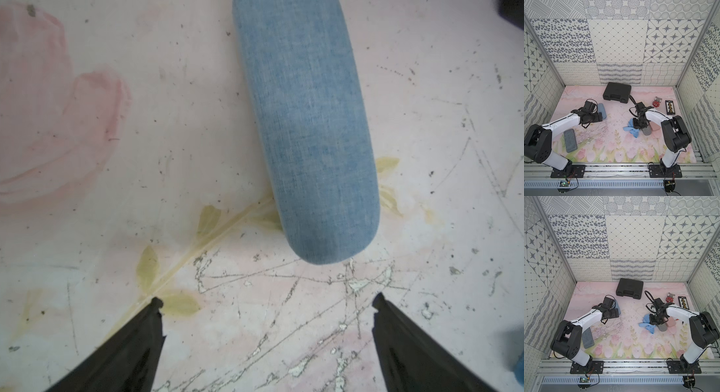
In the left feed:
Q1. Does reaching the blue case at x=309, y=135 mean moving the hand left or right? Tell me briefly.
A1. To bring the tool in line with the blue case at x=309, y=135, nudge it right.

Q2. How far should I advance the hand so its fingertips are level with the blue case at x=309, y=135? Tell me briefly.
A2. The axial distance from the jaws to the blue case at x=309, y=135 is 2.0 in.

